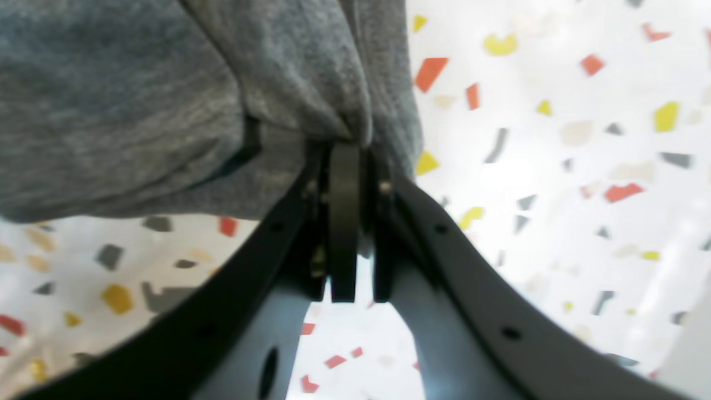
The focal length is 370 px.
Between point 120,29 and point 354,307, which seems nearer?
point 120,29

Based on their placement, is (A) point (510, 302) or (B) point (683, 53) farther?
(B) point (683, 53)

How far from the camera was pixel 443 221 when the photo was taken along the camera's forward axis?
0.085 m

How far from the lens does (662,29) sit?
0.132 meters

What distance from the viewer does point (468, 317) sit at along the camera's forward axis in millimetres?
60

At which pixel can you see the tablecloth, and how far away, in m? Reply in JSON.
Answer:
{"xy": [596, 94], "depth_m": 0.139}

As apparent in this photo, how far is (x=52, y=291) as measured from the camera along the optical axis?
0.149 meters

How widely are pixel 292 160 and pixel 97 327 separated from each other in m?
0.118

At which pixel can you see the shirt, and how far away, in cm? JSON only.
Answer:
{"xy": [96, 82], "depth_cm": 11.3}

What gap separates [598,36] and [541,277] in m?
0.103

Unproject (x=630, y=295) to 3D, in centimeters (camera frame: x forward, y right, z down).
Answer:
(17.6, 13.4, 4.6)

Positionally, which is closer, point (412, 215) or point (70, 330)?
point (412, 215)

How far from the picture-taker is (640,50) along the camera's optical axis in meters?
0.134

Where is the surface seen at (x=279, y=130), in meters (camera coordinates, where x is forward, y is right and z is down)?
(0.123, -0.025, -0.023)

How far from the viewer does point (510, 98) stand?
0.138m

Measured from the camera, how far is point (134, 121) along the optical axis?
0.387ft

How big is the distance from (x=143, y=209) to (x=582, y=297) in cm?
19.7

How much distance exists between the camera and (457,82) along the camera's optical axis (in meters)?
0.134

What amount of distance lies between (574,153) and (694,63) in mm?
53
